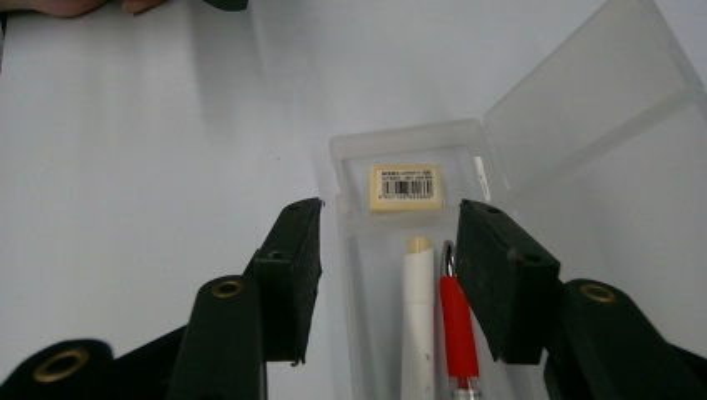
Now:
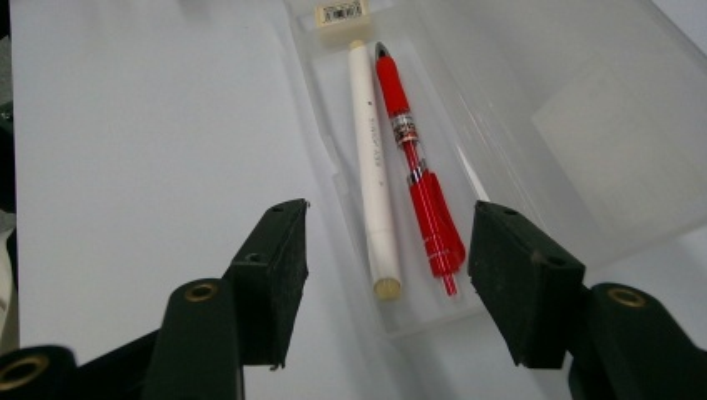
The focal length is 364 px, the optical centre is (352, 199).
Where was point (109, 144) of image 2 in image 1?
[86, 306]
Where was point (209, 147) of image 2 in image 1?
hidden
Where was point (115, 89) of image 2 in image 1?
[107, 219]
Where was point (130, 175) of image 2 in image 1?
hidden
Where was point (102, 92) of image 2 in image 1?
[90, 220]
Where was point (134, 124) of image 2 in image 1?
[121, 281]
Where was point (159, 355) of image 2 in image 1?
on the gripper
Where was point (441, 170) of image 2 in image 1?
out of view
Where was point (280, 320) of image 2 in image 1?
on the gripper
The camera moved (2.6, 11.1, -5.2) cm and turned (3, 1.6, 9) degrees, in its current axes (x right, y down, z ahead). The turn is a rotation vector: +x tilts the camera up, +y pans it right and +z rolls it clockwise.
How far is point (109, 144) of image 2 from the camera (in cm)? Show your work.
Same point in image 1: (86, 306)
Lens distortion: small
Corrected for the turn = (86, 306) rotated by (-3, -1.6, -9) degrees = (87, 373)
Disparity in y = 373 - 144 = 229 px
Pixels from centre = 373 - 199 = 174 px
Depth = (focal length * move down - pixels from centre * move ahead) / disparity = (364 * 11.1 - 174 * (-5.2)) / 229 = (4040.4 - (-904.8)) / 229 = 4945.2 / 229 = 21.6 cm
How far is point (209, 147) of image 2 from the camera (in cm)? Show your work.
Same point in image 1: hidden, so can't triangulate
Depth ~ 20.5 cm
